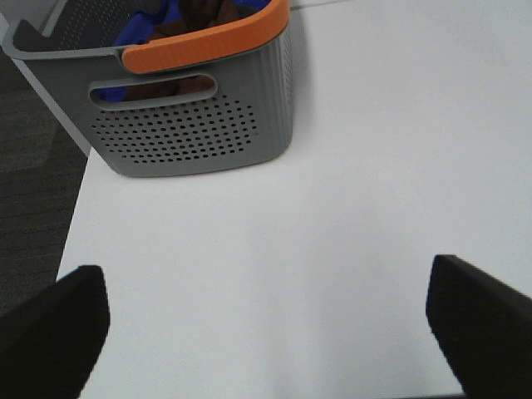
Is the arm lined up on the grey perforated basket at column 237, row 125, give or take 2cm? no
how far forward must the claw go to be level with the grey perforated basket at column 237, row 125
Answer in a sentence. Only counting the approach direction, the grey perforated basket at column 237, row 125 is forward of the fingertip plane by 31.8cm.
